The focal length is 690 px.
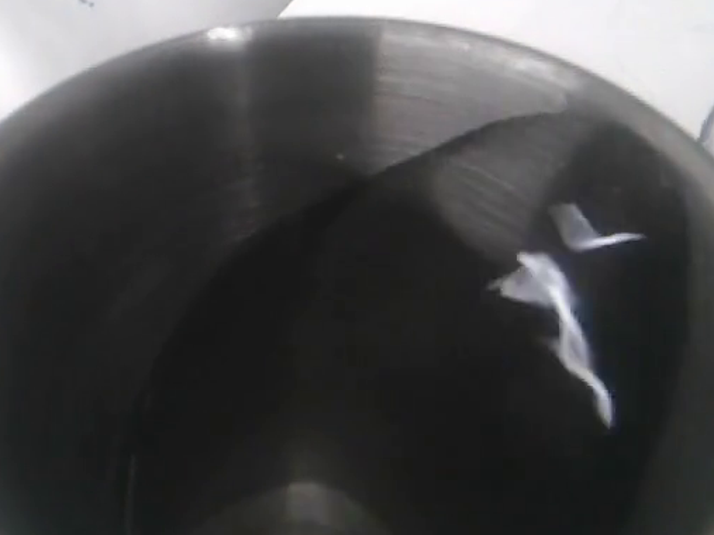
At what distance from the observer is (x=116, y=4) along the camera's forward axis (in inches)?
19.39

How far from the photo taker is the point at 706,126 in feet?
1.009

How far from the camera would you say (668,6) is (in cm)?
34.4

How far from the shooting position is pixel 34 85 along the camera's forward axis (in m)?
0.507

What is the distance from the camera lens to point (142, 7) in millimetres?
502

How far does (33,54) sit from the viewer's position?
491 millimetres

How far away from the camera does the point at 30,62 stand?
49.4 cm

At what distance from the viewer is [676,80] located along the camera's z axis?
32.5 centimetres

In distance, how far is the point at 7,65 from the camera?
0.489m
